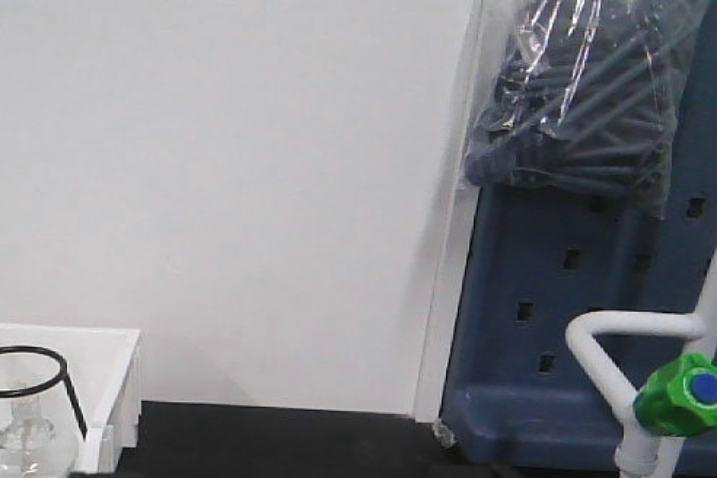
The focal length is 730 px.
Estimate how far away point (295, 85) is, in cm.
64.9
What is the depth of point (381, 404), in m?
0.788
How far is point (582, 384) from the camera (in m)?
0.748
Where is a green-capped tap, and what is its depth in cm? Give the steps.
Pixel: (685, 400)
Opposite edges: (667, 435), (710, 362)
Size in pixels = √((710 − 667)² + (435 − 362)²) = 85 px
True size ≈ 4.6 cm
Distance from the camera = focal length × true size / size in pixels = 730 × 4.6 / 85 = 39.5 cm
